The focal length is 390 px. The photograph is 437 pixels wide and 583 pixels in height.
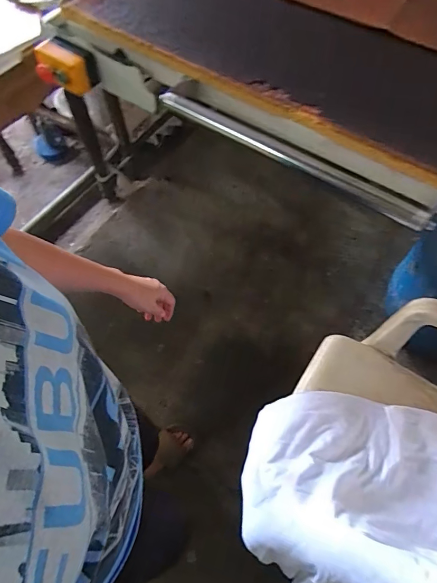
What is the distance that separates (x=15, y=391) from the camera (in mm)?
248

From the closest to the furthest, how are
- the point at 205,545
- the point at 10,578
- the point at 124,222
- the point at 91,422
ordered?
the point at 10,578 < the point at 91,422 < the point at 205,545 < the point at 124,222

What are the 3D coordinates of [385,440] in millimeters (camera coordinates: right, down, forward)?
(362, 322, 854)

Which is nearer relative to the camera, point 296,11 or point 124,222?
point 296,11

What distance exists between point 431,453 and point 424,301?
0.33 m

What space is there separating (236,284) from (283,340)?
285 millimetres

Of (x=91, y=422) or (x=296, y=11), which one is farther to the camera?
(x=296, y=11)

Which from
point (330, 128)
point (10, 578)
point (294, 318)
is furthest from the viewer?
point (294, 318)

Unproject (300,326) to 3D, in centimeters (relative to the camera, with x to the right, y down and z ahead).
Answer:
(29.7, 12.6, 143.5)

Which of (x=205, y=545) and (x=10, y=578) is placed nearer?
(x=10, y=578)

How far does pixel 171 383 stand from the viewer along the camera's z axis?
134.4 cm

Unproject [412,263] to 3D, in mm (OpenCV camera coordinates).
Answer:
(598, -85, 1212)

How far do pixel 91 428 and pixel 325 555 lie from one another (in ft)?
1.63

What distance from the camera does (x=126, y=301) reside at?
651mm

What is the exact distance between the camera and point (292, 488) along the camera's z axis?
71.5 cm

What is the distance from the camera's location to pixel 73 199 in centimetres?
174.9

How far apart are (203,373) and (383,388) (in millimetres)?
632

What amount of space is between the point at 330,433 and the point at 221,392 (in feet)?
1.79

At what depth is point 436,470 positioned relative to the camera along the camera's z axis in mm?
836

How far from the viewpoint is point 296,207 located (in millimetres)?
1702

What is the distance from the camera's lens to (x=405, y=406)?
0.89 meters

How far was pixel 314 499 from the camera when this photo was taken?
68.4 centimetres

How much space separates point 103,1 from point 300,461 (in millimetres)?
1076
